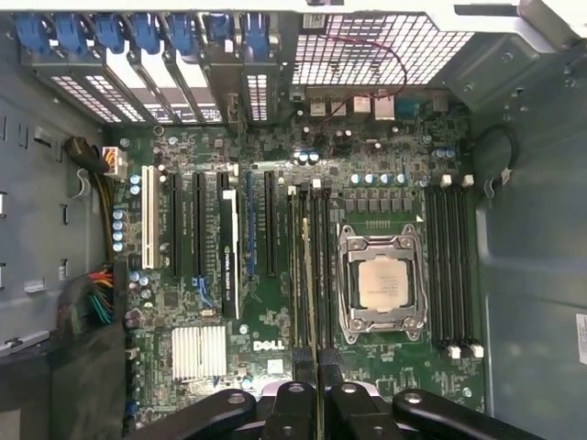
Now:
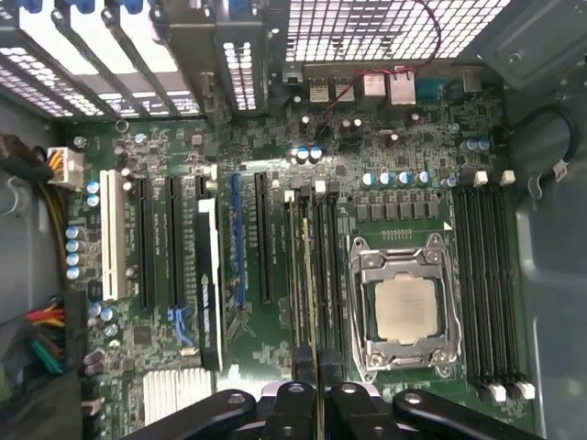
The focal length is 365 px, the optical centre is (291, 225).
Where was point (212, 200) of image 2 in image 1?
[233, 190]
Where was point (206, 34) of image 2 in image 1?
[236, 69]
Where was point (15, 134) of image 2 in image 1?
[83, 136]
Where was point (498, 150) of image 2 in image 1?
[463, 158]
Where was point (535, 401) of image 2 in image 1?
[485, 362]
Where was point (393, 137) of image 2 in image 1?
[377, 145]
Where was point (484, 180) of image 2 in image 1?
[449, 182]
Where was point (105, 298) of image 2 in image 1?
[144, 267]
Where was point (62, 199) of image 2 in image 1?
[110, 188]
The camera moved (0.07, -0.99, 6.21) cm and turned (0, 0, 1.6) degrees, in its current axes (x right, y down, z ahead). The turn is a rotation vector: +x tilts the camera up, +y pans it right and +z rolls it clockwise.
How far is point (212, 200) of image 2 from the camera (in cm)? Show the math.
Same point in image 1: (233, 190)
Lens distortion: small
Without the rotation = (233, 190) rotated by (0, 0, -1.6) degrees = (232, 192)
Shift in x = 232 - 212 = 20 px
Pixels from centre = 232 - 291 = -59 px
Depth = (focal length * move right - pixels from centre * move ahead) / shift = (365 * 0.07 - (-59) * 6.21) / 20 = (25.55 - (-366.39)) / 20 = 391.94 / 20 = 19.6 cm
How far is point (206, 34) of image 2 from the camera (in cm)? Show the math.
Same point in image 1: (236, 69)
Lens distortion: small
Without the rotation = (236, 69) rotated by (0, 0, -1.6) degrees = (232, 71)
Shift in y = 71 - 34 = 37 px
Pixels from centre = 71 - 225 = -154 px
Depth = (focal length * move down - pixels from centre * move ahead) / shift = (365 * (-0.99) - (-154) * 6.21) / 37 = (-361.35 - (-956.34)) / 37 = 594.99 / 37 = 16.1 cm
